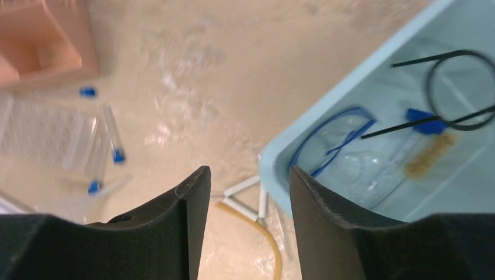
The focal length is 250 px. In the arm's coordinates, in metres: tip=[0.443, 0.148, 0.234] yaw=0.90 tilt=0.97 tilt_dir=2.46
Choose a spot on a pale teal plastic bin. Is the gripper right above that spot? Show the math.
Pale teal plastic bin: at (452, 26)
Where the gripper would land: (247, 165)
Error right in the image ≈ 0.232 m
Error up in the image ≈ 0.158 m
Image right, in the arm's axes = (cos(yaw), sin(yaw)) = (cos(0.90), sin(0.90)) = (0.622, 0.783)
Image up, in the arm's axes = (-sin(yaw), cos(yaw)) = (-0.783, 0.622)
Move = error right * image right + error up * image up = 0.232 * (0.622, 0.783) + 0.158 * (-0.783, 0.622) = (0.021, 0.280) m
New position = tip + move = (0.443, 0.148) + (0.021, 0.280) = (0.464, 0.428) m
Distance to move = sqrt(0.021^2 + 0.280^2) = 0.281 m
Lined up (within 0.02 m)? 0.281 >= 0.02, so no
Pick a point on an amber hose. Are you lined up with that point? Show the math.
Amber hose: at (275, 249)
Where the gripper would land: (247, 165)
Error right in the image ≈ 0.042 m
Error up in the image ≈ -0.122 m
Image right, in the arm's axes = (cos(yaw), sin(yaw)) = (cos(0.90), sin(0.90)) = (0.622, 0.783)
Image up, in the arm's axes = (-sin(yaw), cos(yaw)) = (-0.783, 0.622)
Move = error right * image right + error up * image up = 0.042 * (0.622, 0.783) + (-0.122) * (-0.783, 0.622) = (0.122, -0.043) m
New position = tip + move = (0.443, 0.148) + (0.122, -0.043) = (0.565, 0.105) m
Distance to move = sqrt(0.122^2 + (-0.043)^2) = 0.129 m
Lined up (within 0.02 m)? 0.129 >= 0.02, so no
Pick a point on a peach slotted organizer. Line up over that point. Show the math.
Peach slotted organizer: at (48, 58)
Where the gripper would land: (247, 165)
Error right in the image ≈ -0.291 m
Error up in the image ≈ 0.154 m
Image right, in the arm's axes = (cos(yaw), sin(yaw)) = (cos(0.90), sin(0.90)) = (0.622, 0.783)
Image up, in the arm's axes = (-sin(yaw), cos(yaw)) = (-0.783, 0.622)
Move = error right * image right + error up * image up = -0.291 * (0.622, 0.783) + 0.154 * (-0.783, 0.622) = (-0.302, -0.132) m
New position = tip + move = (0.443, 0.148) + (-0.302, -0.132) = (0.141, 0.016) m
Distance to move = sqrt((-0.302)^2 + (-0.132)^2) = 0.330 m
Lined up to begin with (within 0.02 m)? 0.330 >= 0.02, so no
